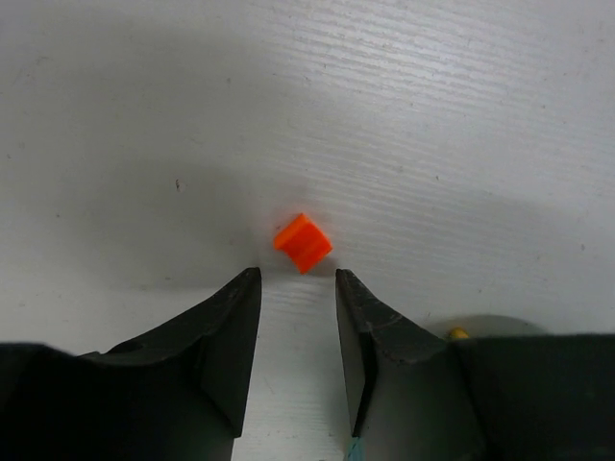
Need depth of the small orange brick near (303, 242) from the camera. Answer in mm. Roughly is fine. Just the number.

142

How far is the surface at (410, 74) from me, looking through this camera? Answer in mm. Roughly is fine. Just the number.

129

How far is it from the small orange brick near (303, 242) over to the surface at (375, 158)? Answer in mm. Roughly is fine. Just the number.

41

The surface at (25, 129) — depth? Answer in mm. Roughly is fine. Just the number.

120

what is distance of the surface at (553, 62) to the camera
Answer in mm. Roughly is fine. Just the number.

134

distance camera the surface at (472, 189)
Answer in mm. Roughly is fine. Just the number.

148

